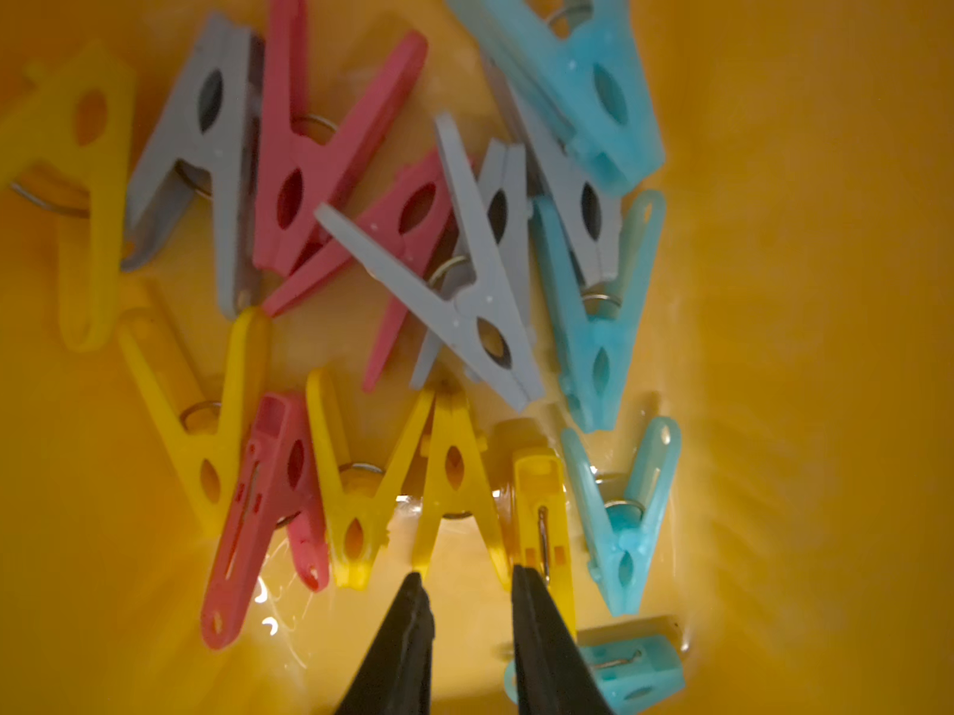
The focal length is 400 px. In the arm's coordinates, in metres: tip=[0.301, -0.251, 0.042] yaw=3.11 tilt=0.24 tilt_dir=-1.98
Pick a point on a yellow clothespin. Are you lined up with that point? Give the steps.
Yellow clothespin: pixel (454, 489)
Going straight down, the gripper lands at: (448, 522)
Offset right in the image: about 0.000 m
Offset up in the image: about 0.018 m
Image right, in the arm's axes = (cos(yaw), sin(yaw)) = (cos(3.11), sin(3.11)) = (-1.000, 0.032)
Image up, in the arm's axes = (-sin(yaw), cos(yaw)) = (-0.032, -1.000)
Move = offset right * image right + offset up * image up = 0.000 * (-1.000, 0.032) + 0.018 * (-0.032, -1.000) = (-0.001, -0.018) m
Goal = tip + move = (0.301, -0.251) + (-0.001, -0.018) = (0.300, -0.269) m
Distance to move = sqrt((-0.001)^2 + (-0.018)^2) = 0.018 m
Lined up (within 0.02 m)? 0.018 < 0.02, so yes
